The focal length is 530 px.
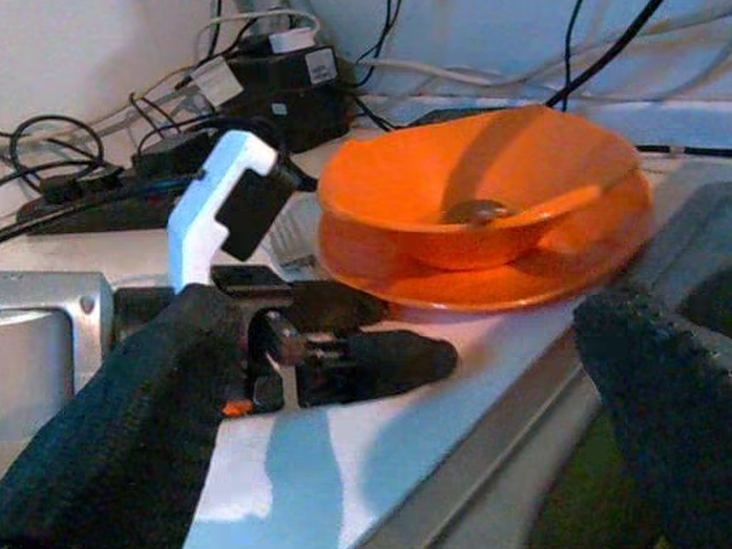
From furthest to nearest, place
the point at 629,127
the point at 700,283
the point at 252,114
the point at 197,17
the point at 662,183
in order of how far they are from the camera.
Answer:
the point at 197,17
the point at 252,114
the point at 629,127
the point at 662,183
the point at 700,283

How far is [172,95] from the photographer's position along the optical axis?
2.376 feet

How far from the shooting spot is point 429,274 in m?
0.317

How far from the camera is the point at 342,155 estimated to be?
0.377 metres

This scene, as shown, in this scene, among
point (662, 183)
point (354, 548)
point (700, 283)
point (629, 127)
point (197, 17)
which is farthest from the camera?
point (197, 17)

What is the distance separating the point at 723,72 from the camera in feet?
1.253

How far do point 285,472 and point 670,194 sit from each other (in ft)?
1.039

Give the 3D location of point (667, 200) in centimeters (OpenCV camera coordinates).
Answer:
(21.0, -5.1, 35.6)

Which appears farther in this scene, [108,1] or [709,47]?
[108,1]

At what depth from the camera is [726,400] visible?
64mm

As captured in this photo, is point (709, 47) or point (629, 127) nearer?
point (709, 47)

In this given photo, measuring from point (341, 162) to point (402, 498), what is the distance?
0.242 meters

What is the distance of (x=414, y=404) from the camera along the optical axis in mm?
242

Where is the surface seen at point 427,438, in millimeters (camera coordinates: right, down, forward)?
(27, 71, 224)

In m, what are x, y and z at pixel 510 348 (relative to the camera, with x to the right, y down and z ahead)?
(0.073, 0.038, 0.261)

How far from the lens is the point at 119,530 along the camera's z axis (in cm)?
6.1

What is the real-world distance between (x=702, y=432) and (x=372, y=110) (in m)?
0.615

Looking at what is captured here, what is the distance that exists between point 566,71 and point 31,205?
54.7cm

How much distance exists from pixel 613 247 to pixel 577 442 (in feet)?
0.438

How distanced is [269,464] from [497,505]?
9.8 centimetres

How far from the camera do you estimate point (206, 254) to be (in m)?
0.192

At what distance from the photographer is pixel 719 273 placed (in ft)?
0.939

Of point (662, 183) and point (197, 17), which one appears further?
point (197, 17)
